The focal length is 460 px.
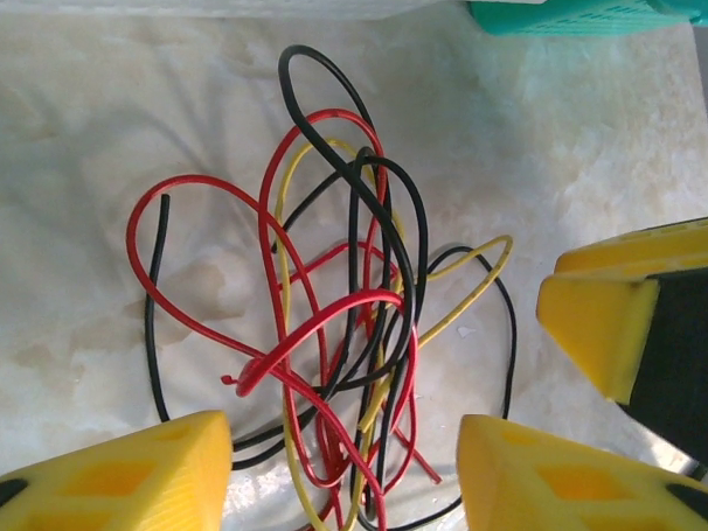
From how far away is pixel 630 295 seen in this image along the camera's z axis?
0.113m

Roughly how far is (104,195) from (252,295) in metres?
0.069

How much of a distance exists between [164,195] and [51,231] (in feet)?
0.131

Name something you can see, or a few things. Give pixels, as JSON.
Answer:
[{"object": "cables", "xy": [337, 277]}]

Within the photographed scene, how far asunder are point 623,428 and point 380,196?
300 mm

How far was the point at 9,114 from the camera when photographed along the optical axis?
0.490ft

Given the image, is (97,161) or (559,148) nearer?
(97,161)

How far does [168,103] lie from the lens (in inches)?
7.07

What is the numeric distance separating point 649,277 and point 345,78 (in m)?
0.158

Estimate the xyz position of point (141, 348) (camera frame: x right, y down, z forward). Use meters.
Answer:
(-0.079, 0.031, 0.169)

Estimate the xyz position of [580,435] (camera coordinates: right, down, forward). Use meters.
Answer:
(0.162, 0.123, 0.331)

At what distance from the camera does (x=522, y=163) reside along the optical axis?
0.311 m

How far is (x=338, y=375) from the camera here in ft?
0.665

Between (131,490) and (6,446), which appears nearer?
(131,490)

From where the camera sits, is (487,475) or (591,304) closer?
(487,475)

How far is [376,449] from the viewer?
8.25 inches

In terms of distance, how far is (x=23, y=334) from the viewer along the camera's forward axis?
0.485 feet

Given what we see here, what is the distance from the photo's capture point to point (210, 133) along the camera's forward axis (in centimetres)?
18.9
